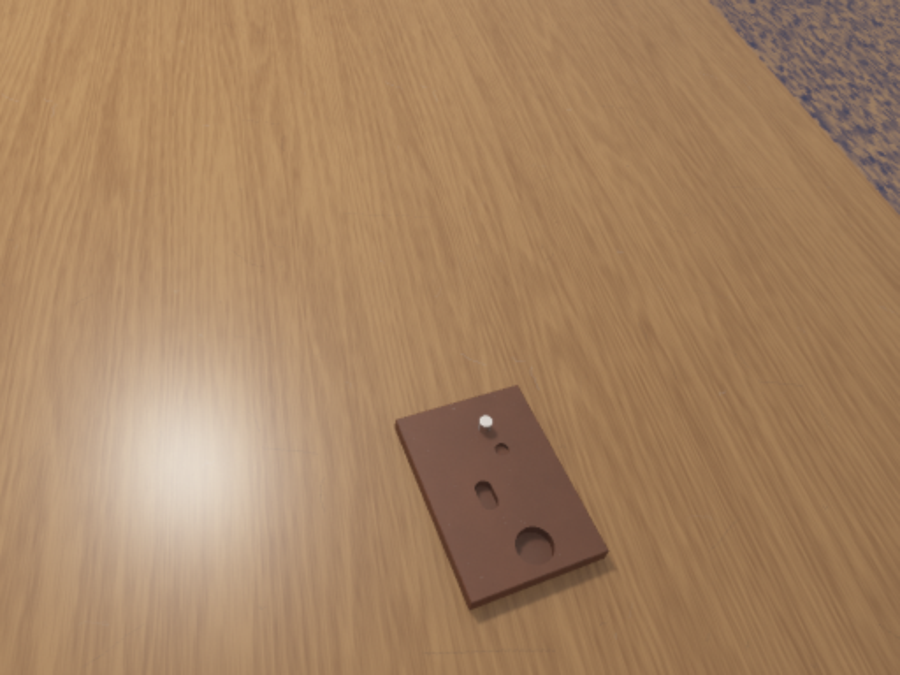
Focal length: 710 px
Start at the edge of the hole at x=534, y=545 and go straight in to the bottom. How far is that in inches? 0.3
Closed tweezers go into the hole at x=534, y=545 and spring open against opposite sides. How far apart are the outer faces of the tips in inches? 0.8
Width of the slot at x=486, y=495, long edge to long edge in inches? 0.4
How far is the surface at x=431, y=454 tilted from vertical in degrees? 90
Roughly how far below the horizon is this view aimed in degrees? 50
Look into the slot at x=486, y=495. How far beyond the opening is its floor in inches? 0.2
